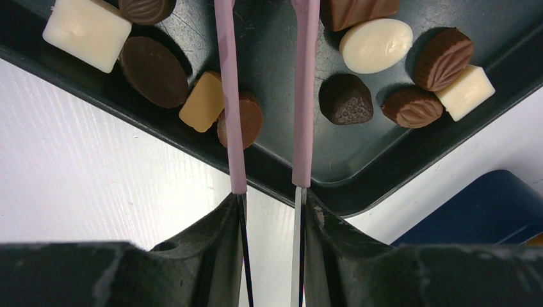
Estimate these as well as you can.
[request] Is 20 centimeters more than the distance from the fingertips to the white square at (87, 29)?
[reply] yes
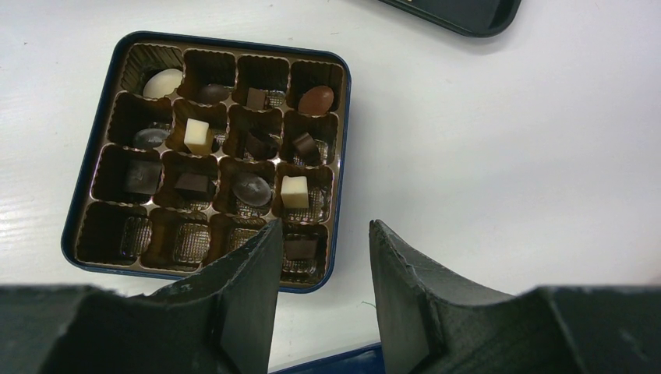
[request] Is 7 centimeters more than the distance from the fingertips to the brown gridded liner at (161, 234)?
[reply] no
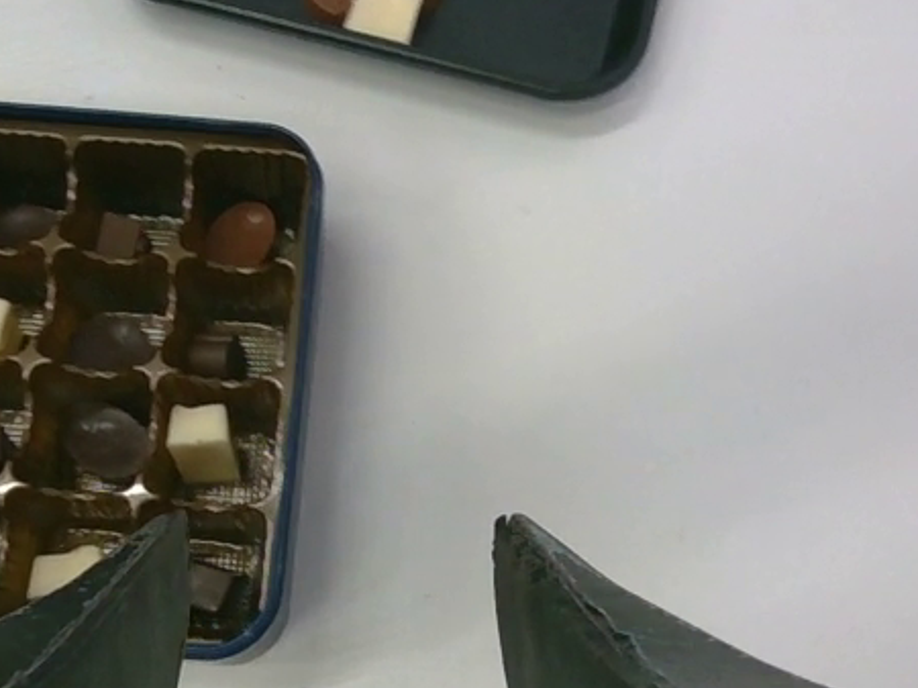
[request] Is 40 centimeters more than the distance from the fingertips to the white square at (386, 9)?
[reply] yes
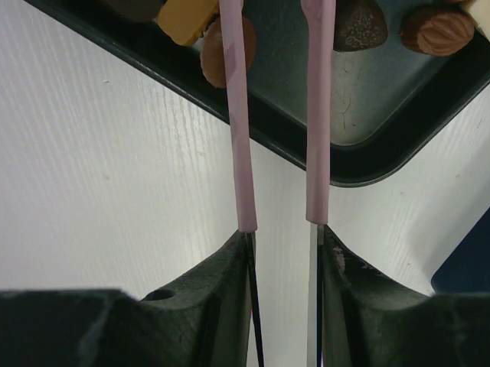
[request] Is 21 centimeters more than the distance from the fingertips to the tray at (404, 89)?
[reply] yes
